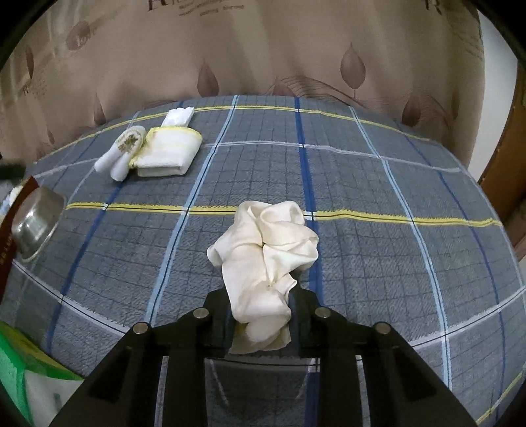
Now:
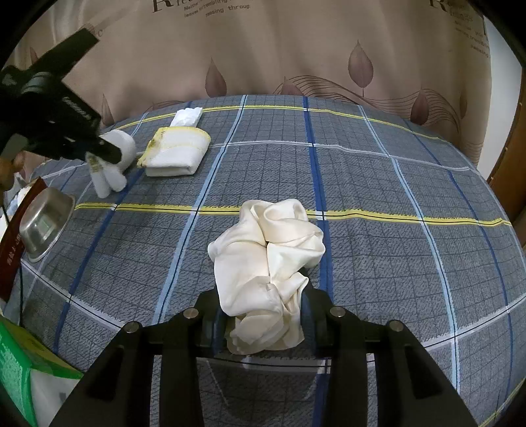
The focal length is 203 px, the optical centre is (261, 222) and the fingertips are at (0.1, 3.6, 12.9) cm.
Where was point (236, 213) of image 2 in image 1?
[225, 213]
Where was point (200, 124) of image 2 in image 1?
[191, 124]
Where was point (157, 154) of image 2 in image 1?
[149, 154]
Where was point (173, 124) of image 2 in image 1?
[164, 124]
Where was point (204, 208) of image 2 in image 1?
[194, 208]
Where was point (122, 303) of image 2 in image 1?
[113, 303]
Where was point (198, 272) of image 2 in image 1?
[188, 272]
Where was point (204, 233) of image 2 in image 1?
[194, 233]
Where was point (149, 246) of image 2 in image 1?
[140, 246]
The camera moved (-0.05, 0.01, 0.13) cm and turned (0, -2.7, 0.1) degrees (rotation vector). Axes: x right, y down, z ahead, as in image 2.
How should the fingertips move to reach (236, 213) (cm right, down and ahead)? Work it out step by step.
In image 1: (225, 213)
Lens distortion: small
Corrected for the turn = (225, 213) rotated by (0, 2.7, -0.1) degrees = (235, 213)
Parallax in x = 235 − 236 = -1 px, too small to triangulate
Depth ≈ 16.1 cm
Right of the camera = (x − centre x) × depth ÷ focal length = (236 − 261) × 16.1 ÷ 203 = -2.0 cm
Down from the camera = (y − centre y) × depth ÷ focal length = (213 − 222) × 16.1 ÷ 203 = -0.7 cm
Offset = (right, down, depth) − fingertips = (-2.0, -0.7, 16.1) − (0.1, 3.6, 12.9) = (-2.1, -4.3, 3.2) cm
Is that point where the fingertips would close? no
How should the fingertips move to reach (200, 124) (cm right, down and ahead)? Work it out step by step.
In image 1: (191, 124)
Lens distortion: too large to triangulate
Depth ≈ 27.9 cm
Right of the camera ≈ -9.6 cm
Down from the camera ≈ -15.2 cm
Offset = (right, down, depth) − fingertips = (-9.6, -15.2, 27.9) − (0.1, 3.6, 12.9) = (-9.7, -18.8, 15.0) cm
Is that point where the fingertips would close? no
